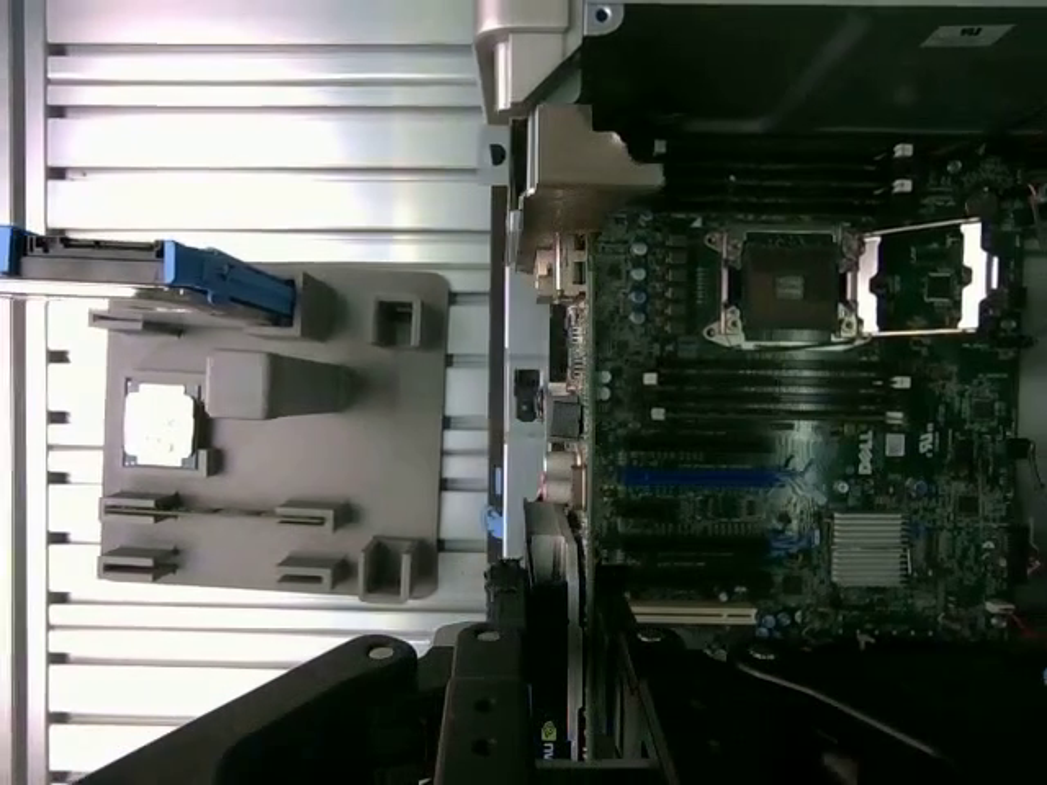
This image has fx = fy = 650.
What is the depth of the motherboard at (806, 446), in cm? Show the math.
True span ≈ 25.8 cm
Edge pixels: (804, 214), (808, 638)
Span in the image = √((808 − 804)² + (638 − 214)²) = 424 px
Depth = focal length × true span / span in the image = 650 × 25.8 / 424 = 39.6 cm
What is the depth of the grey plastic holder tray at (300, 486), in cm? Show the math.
True span ≈ 21.5 cm
Edge pixels: (107, 421), (440, 437)
Span in the image = √((440 − 107)² + (437 − 421)²) = 333 px
Depth = focal length × true span / span in the image = 650 × 21.5 / 333 = 42.0 cm
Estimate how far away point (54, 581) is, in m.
0.423
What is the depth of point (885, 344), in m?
0.387
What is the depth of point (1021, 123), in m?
0.363
